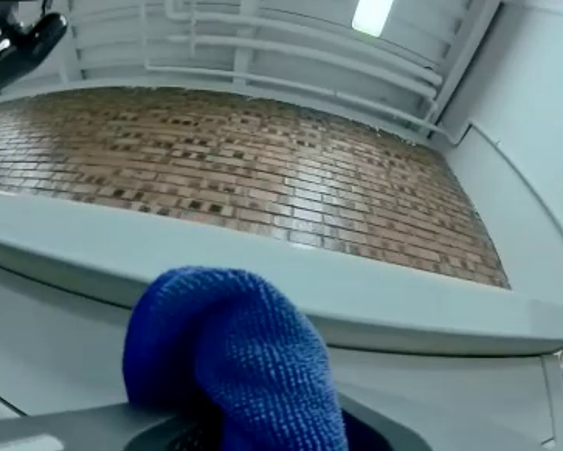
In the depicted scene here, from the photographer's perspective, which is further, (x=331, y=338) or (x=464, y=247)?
(x=464, y=247)

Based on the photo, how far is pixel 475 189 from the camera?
1256 mm

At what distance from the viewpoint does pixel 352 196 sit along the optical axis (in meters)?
1.041

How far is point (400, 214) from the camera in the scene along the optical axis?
1.027 meters

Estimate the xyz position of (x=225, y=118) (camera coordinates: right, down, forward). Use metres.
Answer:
(-0.325, -0.637, 1.337)

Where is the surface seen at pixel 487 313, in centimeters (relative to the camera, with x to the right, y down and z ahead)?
(15.9, 6.2, 13.5)

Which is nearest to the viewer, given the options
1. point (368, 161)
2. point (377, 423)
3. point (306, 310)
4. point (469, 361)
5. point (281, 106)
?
point (377, 423)

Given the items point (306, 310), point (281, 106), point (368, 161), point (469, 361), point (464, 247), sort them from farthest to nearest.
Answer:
1. point (281, 106)
2. point (368, 161)
3. point (464, 247)
4. point (469, 361)
5. point (306, 310)

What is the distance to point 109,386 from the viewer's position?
103 millimetres

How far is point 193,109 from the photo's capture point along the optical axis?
1381 mm

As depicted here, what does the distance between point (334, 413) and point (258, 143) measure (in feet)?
4.086

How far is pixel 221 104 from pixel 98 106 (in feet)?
2.876

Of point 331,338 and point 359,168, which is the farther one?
point 359,168

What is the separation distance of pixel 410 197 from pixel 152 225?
1.258 meters

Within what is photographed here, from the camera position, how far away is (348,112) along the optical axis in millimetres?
1716

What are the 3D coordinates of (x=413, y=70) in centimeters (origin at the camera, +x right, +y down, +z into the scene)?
(97.5, -121.0, 152.0)

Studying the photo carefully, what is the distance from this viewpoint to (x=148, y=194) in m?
0.844

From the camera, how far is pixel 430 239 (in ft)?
3.156

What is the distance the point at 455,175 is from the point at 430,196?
1.707ft

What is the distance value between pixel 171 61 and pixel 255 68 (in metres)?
0.682

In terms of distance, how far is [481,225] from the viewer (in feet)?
3.774

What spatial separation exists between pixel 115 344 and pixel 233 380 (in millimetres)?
120

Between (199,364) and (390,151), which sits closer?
(199,364)
